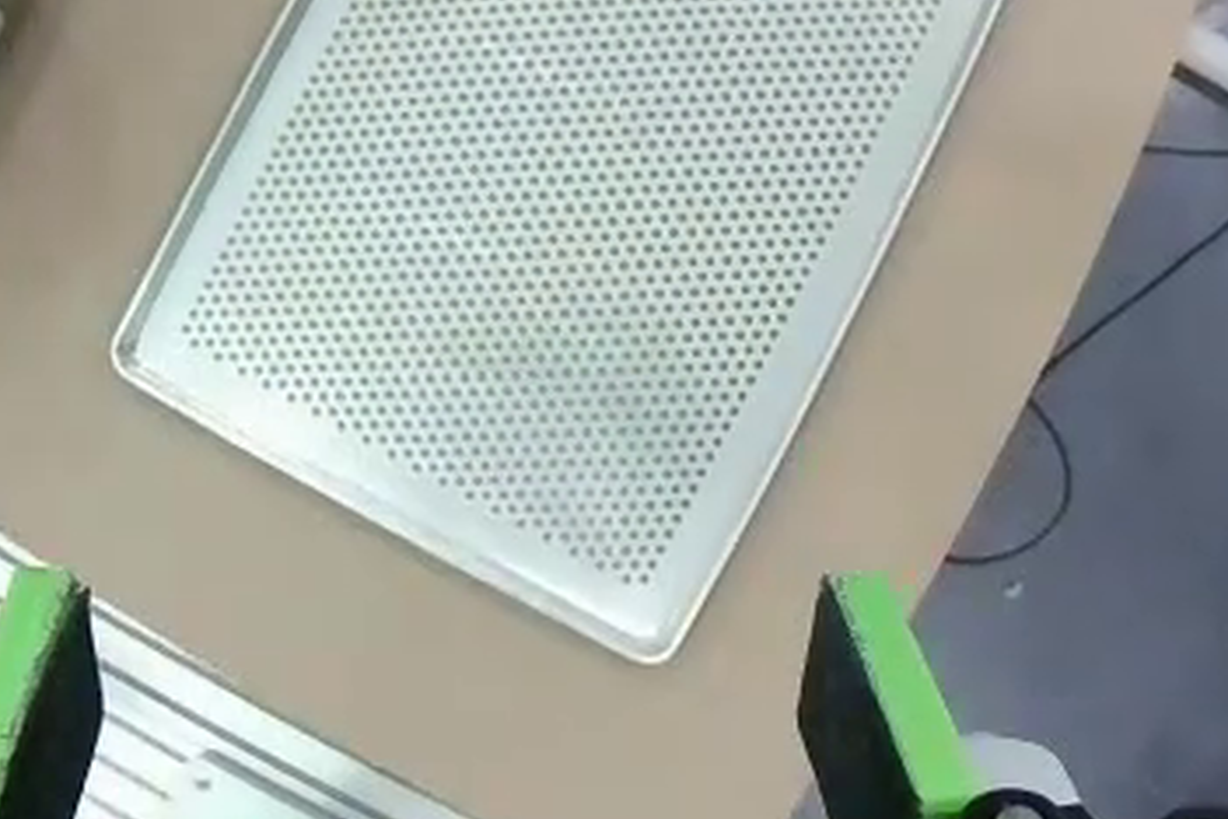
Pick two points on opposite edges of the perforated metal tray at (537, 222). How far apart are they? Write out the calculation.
True size ≈ 30.8 cm
Edge pixels: (290, 4), (859, 297)
Size in pixels = √((859 - 290)² + (297 - 4)²) = 640 px
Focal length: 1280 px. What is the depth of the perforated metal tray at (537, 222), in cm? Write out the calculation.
Depth = focal length × true size / size in pixels = 1280 × 30.8 / 640 = 61.6 cm
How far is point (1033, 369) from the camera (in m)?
0.564
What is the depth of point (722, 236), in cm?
58.6
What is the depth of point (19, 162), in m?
0.634
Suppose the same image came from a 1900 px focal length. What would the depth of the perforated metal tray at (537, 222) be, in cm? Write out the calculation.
Depth = focal length × true size / size in pixels = 1900 × 30.8 / 640 = 91.4 cm
